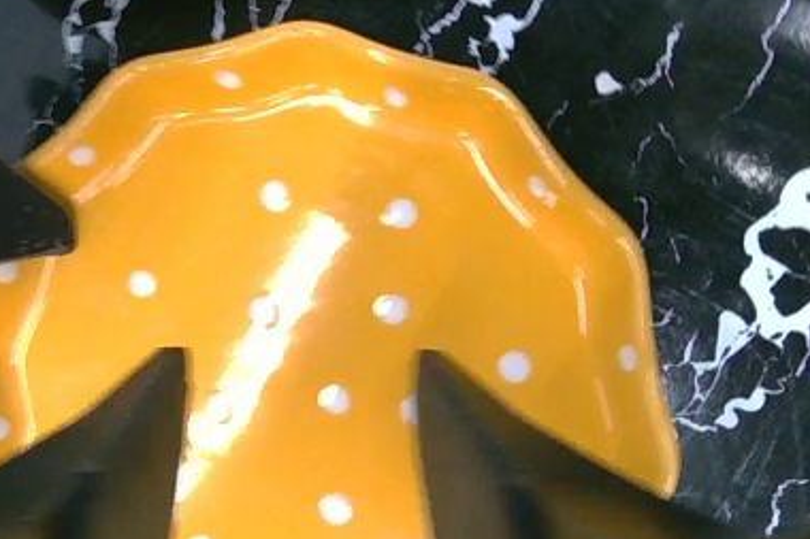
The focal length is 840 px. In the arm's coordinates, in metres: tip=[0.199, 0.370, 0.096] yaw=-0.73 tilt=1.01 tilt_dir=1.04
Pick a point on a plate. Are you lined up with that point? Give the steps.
Plate: at (316, 205)
Going straight down, the gripper lands at: (390, 364)
Gap right in the image ≈ -0.020 m
Gap up in the image ≈ 0.043 m
Image right, in the arm's axes = (cos(yaw), sin(yaw)) = (cos(-0.73), sin(-0.73)) = (0.745, -0.667)
Image up, in the arm's axes = (-sin(yaw), cos(yaw)) = (0.667, 0.745)
Move = gap right × image right + gap up × image up = -0.020 × (0.745, -0.667) + 0.043 × (0.667, 0.745) = (0.014, 0.045) m
Target = tip + move = (0.199, 0.370) + (0.014, 0.045) = (0.213, 0.415) m
Length of the move = √(0.014² + 0.045²) = 0.047 m
Lined up (within 0.02 m)? 0.047 ≥ 0.02, so no
